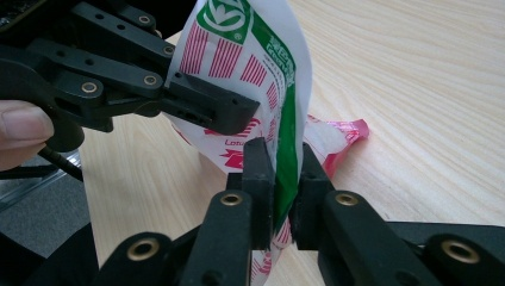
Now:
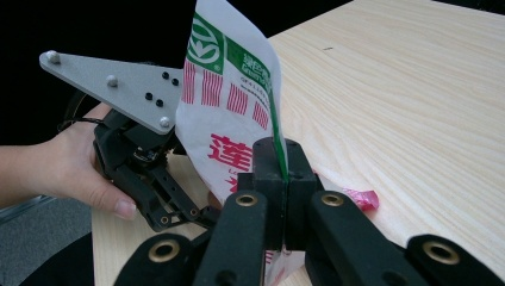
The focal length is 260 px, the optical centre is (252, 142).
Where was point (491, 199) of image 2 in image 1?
[503, 139]
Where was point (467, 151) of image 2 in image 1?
[477, 92]
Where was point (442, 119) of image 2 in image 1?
[449, 60]
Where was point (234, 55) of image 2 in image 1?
moved
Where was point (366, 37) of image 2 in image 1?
out of view
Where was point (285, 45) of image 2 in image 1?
out of view
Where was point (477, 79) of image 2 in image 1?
[488, 12]
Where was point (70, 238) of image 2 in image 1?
[77, 217]
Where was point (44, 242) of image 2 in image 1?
[52, 222]
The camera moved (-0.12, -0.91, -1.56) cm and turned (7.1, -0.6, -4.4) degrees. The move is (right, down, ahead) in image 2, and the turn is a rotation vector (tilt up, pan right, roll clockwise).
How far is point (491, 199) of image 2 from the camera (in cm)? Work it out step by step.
Match in image 1: (503, 139)
Lens distortion: small
Corrected for the turn = (503, 139) rotated by (-7.1, 0.6, 4.4) degrees = (509, 191)
Disparity in x = 509 - 491 = 18 px
Pixels from centre = 509 - 252 = 257 px
Depth = (focal length × move right - pixels from centre × move ahead) / disparity = (260 × (-0.12) - 257 × (-1.56)) / 18 = (-31.2 - (-400.92)) / 18 = 369.72 / 18 = 20.5 cm
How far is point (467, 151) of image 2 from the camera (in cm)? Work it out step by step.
Match in image 1: (477, 92)
Lens distortion: small
Corrected for the turn = (477, 92) rotated by (-7.1, 0.6, 4.4) degrees = (481, 142)
Disparity in x = 481 - 467 = 14 px
Pixels from centre = 481 - 252 = 229 px
Depth = (focal length × move right - pixels from centre × move ahead) / disparity = (260 × (-0.12) - 229 × (-1.56)) / 14 = (-31.2 - (-357.24)) / 14 = 326.04 / 14 = 23.3 cm
